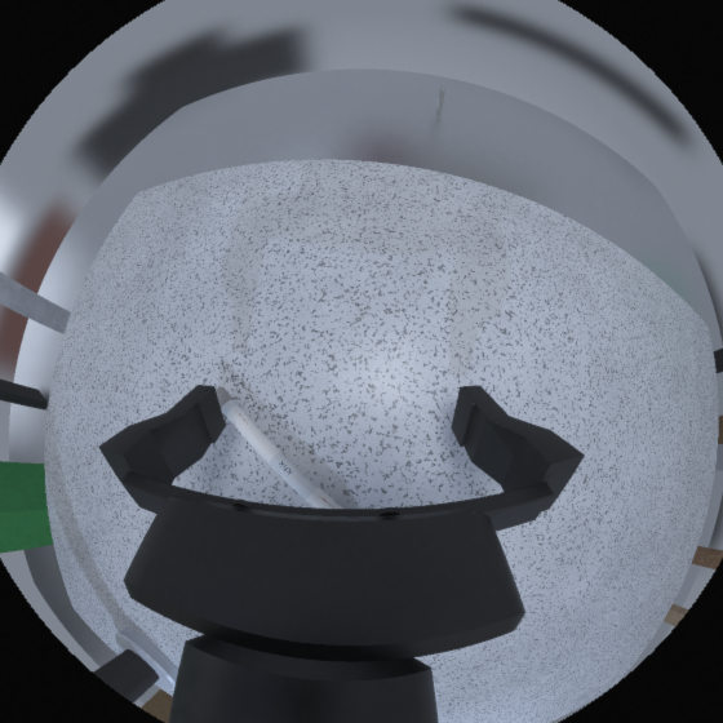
Seen from the camera, the spot at x=205, y=269 lies at a depth of 0.159 m.
By my estimate, the pen at x=273, y=453 is 0.118 m from the camera.
The distance between the lens and the spot at x=319, y=260 is 0.154 m.
Relative to the camera, the spot at x=238, y=171 is deeper than the spot at x=478, y=333 by 0.053 m.
By my estimate, the spot at x=270, y=145 is 1.282 m from the camera.
In camera coordinates, the spot at x=133, y=261 has a depth of 0.171 m.
Seen from the camera, the spot at x=266, y=346 lies at a depth of 0.141 m.
